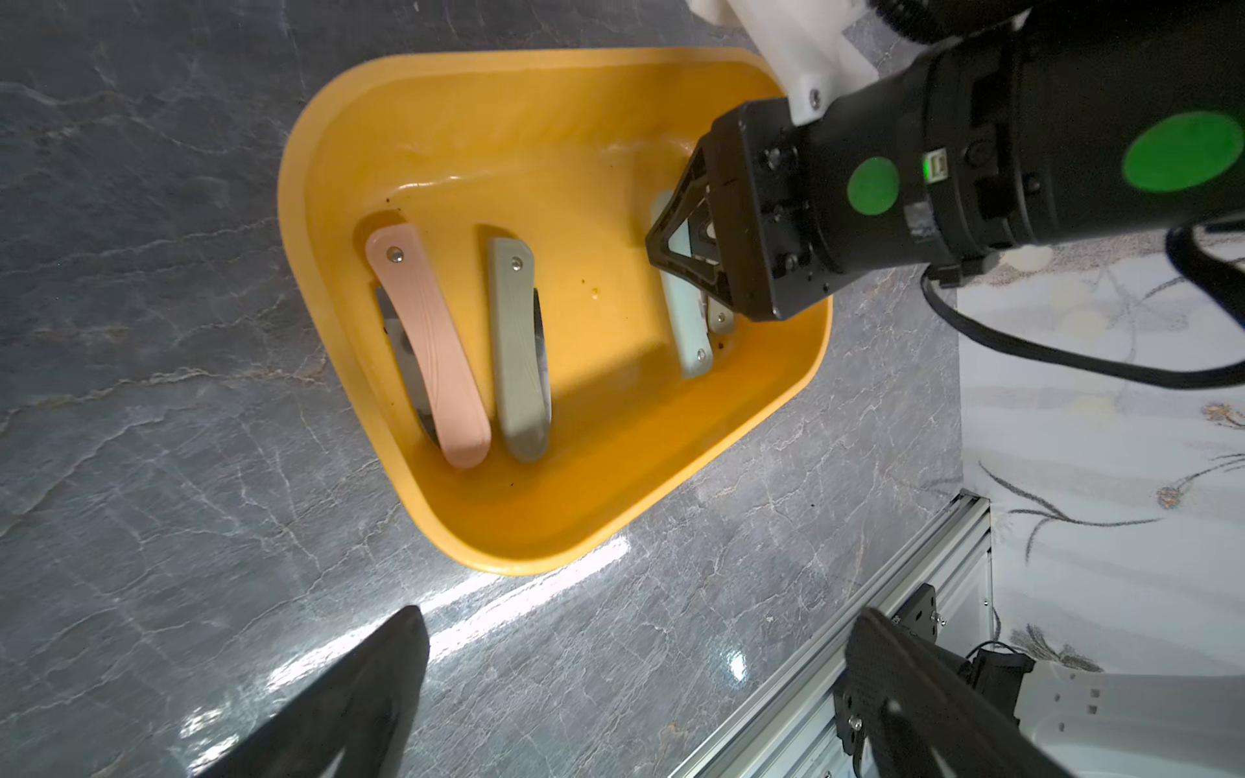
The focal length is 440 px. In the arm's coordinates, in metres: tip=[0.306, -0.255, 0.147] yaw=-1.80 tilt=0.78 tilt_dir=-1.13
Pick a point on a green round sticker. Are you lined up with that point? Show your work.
Green round sticker: at (875, 179)
Spot straight below the gripper: (452, 498)
Offset right in the picture ~ 0.081 m
Offset up in the picture ~ 0.106 m
Picture right, in the arm's axes = (cos(yaw), sin(yaw)) = (cos(-1.80), sin(-1.80)) = (-0.227, -0.974)
Picture up, in the arm's axes = (-sin(yaw), cos(yaw)) = (0.974, -0.227)
Move = offset right * picture right + offset up * picture up = 0.081 * (-0.227, -0.974) + 0.106 * (0.974, -0.227) = (0.085, -0.103) m
Goal = tip + move = (0.306, -0.255) + (0.085, -0.103) = (0.391, -0.358) m
Distance to move = sqrt(0.085**2 + (-0.103)**2) = 0.134 m
Lined up (within 0.02 m)? 0.134 >= 0.02, so no
